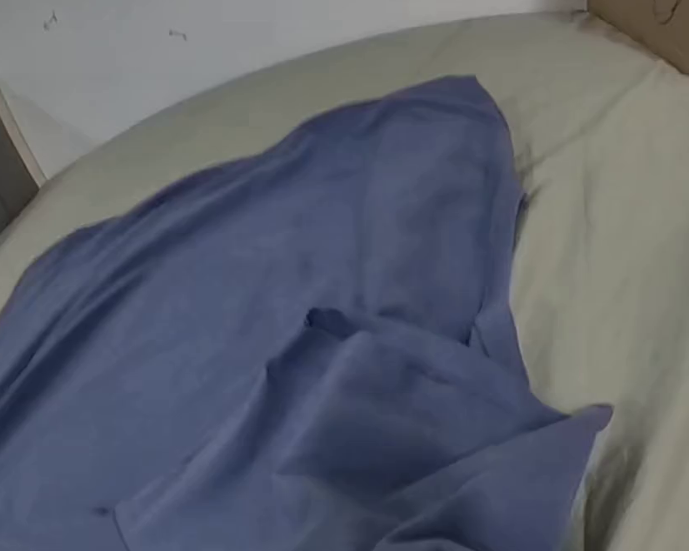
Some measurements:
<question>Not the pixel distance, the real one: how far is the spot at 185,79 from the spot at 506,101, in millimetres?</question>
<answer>944 mm</answer>
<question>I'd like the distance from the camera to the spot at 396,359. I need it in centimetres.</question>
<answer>21.2 cm</answer>
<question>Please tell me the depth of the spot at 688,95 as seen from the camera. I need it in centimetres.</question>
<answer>40.5 cm</answer>
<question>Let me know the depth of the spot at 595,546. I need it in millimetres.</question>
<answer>130 mm</answer>
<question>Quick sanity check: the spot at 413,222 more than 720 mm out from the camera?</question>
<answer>no</answer>
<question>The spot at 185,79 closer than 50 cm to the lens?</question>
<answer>no</answer>
